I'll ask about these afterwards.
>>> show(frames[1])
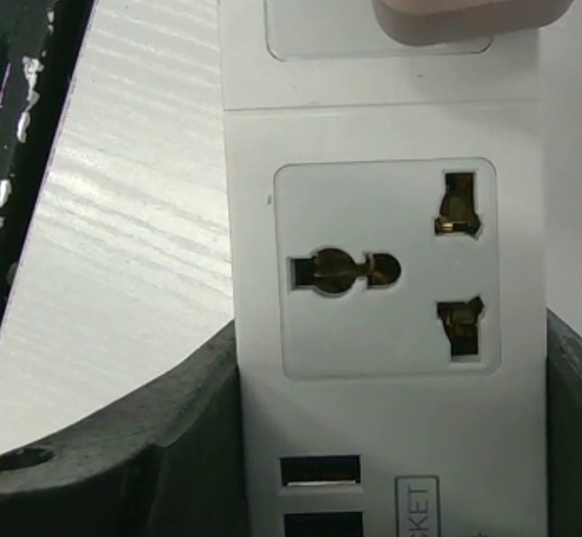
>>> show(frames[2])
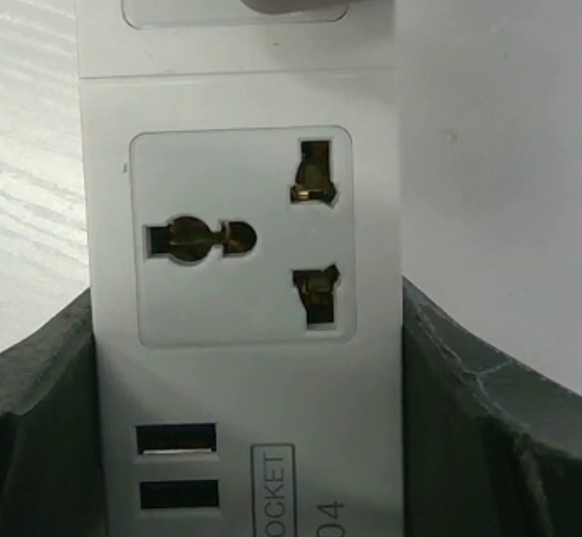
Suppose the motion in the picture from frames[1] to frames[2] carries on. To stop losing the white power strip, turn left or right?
Left

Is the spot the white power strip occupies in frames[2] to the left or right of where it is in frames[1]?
Left

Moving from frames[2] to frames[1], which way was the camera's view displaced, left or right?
Left

